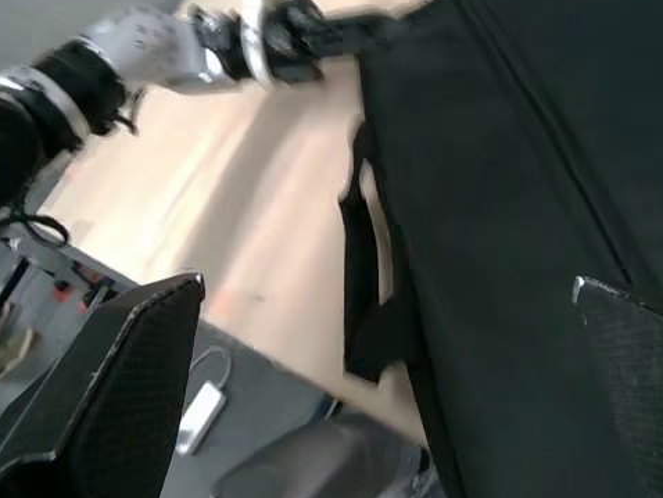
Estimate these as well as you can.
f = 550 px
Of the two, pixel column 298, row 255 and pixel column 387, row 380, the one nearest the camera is pixel column 387, row 380.
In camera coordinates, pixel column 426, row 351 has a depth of 26.1 centimetres.
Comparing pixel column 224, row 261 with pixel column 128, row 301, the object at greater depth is pixel column 224, row 261.
